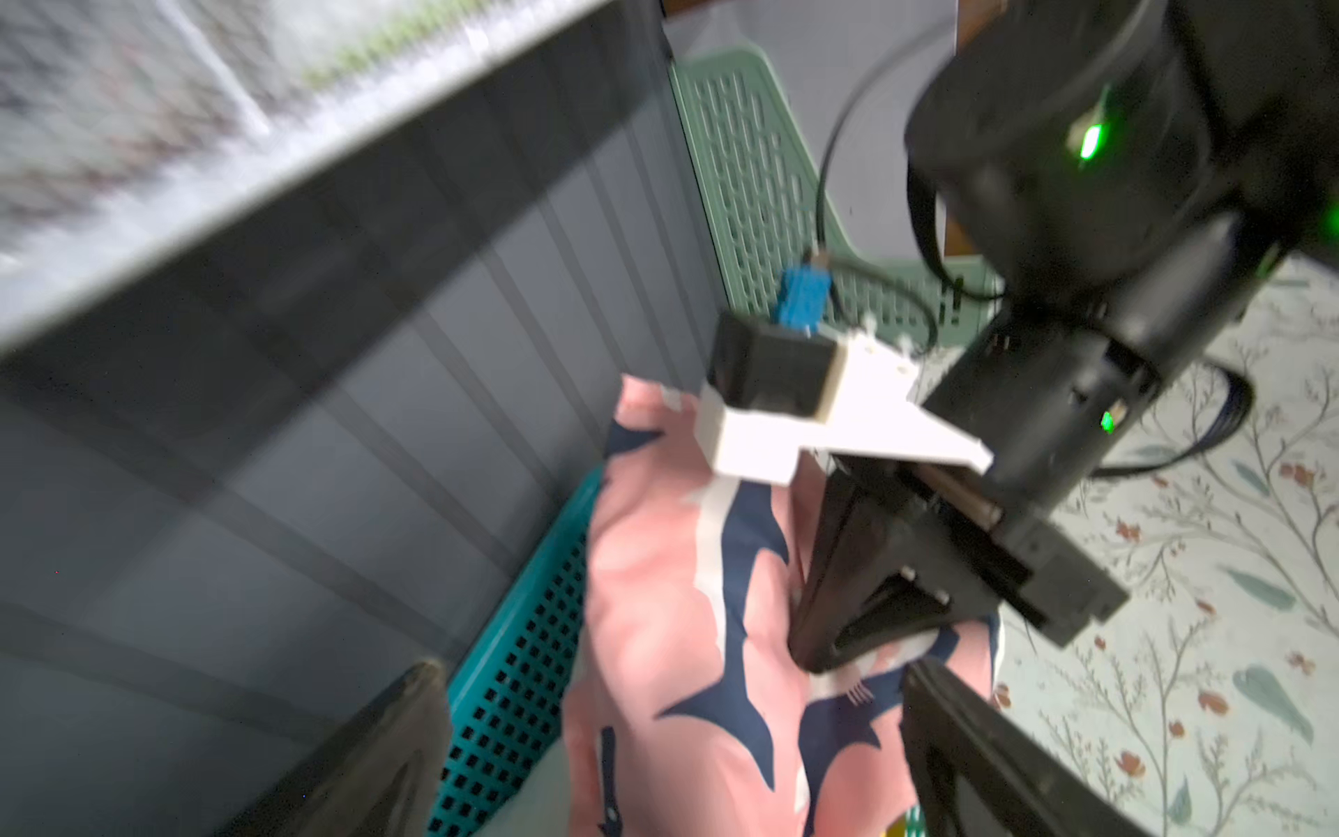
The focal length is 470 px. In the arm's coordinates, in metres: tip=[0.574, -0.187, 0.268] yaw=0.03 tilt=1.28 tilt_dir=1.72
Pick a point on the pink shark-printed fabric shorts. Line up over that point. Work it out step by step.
Pink shark-printed fabric shorts: pixel (713, 742)
Going straight down, the gripper lands at: (791, 789)
Gap right in the picture ≈ -0.018 m
Gap up in the picture ≈ 0.009 m
Picture right, in the arm's axes = (cos(yaw), sin(yaw)) = (cos(0.03), sin(0.03)) = (1.000, 0.030)
Picture up, in the arm's axes = (-sin(yaw), cos(yaw)) = (-0.030, 1.000)
Move = gap right × picture right + gap up × picture up = -0.018 × (1.000, 0.030) + 0.009 × (-0.030, 1.000) = (-0.018, 0.008) m
Target = tip + move = (0.574, -0.187) + (-0.018, 0.008) = (0.556, -0.179) m
Length of the move = √((-0.018)² + 0.008²) = 0.01970 m
Already lined up (within 0.02 m)? 0.01970 < 0.02, so yes
